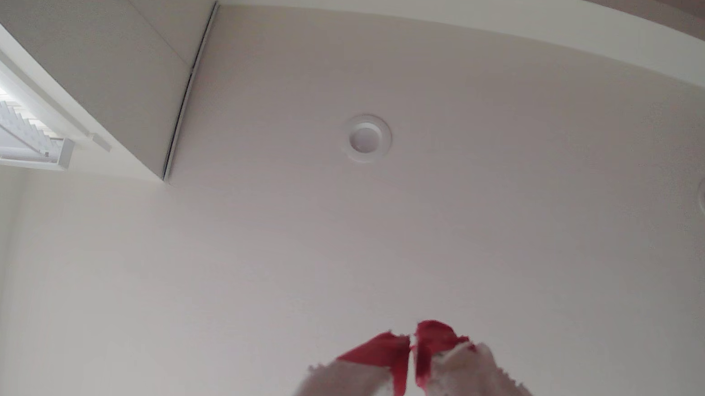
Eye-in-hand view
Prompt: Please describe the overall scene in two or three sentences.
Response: The camera is directed upwards at a plain, pale ceiling with a round, white fixture set into it. At the left is a light-coloured, boxy structure beside a bright area with white slats. Red and whitish gripper fingers are visible at the bottom edge.

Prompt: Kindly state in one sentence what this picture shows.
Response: The picture shows an upward view of a pale indoor ceiling with a round, white fixture, with the red and whitish tips of a gripper at the bottom edge.

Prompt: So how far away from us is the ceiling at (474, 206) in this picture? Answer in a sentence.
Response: The camera is 4.8 feet from the ceiling at (474, 206).

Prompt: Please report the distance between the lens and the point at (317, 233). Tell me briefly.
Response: Estimated at 4.8 feet.

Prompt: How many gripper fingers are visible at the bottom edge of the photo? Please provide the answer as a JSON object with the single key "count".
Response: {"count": 2}

